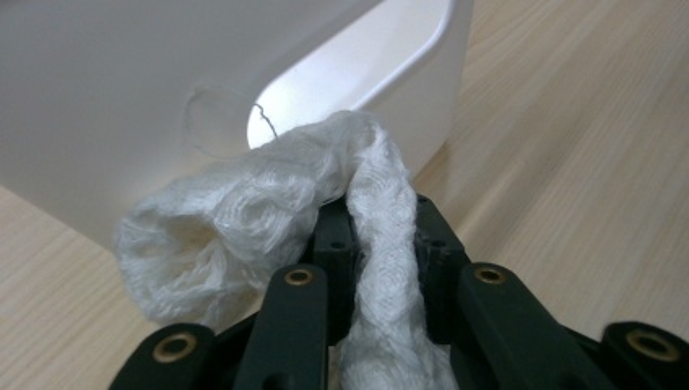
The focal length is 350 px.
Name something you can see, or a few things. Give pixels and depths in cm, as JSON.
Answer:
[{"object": "crumpled white cloth", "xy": [236, 226], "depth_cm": 8.2}]

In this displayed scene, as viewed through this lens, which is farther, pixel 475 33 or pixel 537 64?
pixel 475 33

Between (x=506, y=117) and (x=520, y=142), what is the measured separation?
2.1cm

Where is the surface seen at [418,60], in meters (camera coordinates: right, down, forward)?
(0.031, -0.056, 0.148)

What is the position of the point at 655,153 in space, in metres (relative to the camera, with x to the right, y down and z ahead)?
(0.163, -0.022, 0.183)

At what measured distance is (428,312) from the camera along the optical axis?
0.257ft

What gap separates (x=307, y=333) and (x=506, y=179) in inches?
6.53

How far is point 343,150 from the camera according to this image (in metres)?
0.09

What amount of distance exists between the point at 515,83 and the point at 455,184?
9.1 cm

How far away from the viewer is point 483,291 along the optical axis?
6.5 centimetres

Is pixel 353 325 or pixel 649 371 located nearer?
pixel 649 371

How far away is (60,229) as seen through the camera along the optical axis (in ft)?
0.74

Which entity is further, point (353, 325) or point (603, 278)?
point (603, 278)

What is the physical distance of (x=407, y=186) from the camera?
92 mm

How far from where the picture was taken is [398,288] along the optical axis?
0.244 feet

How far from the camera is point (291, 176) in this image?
8.6 centimetres

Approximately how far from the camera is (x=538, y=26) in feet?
0.84

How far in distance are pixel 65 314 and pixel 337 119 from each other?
196mm
